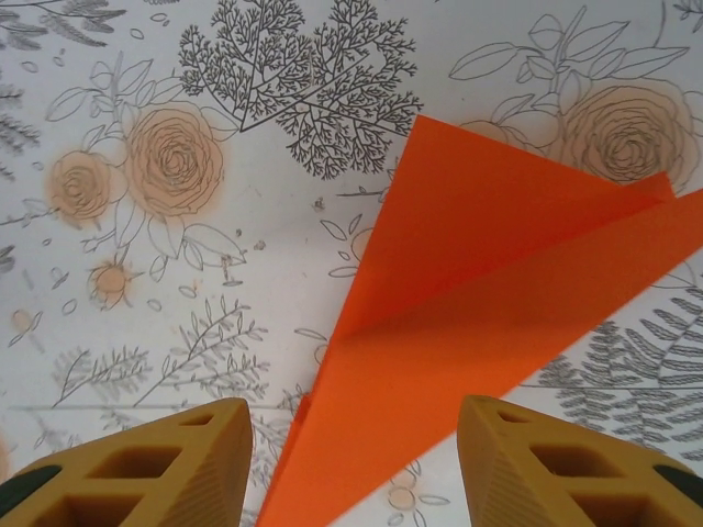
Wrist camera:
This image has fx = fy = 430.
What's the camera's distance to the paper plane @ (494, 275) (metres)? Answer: The depth is 0.126 m.
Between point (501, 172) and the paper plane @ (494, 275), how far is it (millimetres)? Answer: 30 mm or so.
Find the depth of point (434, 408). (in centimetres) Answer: It's 13.8 cm away.
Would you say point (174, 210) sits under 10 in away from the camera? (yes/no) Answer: Yes
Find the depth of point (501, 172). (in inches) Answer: Somewhere near 5.0 in.
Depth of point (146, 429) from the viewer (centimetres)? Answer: Approximately 7.7 cm.
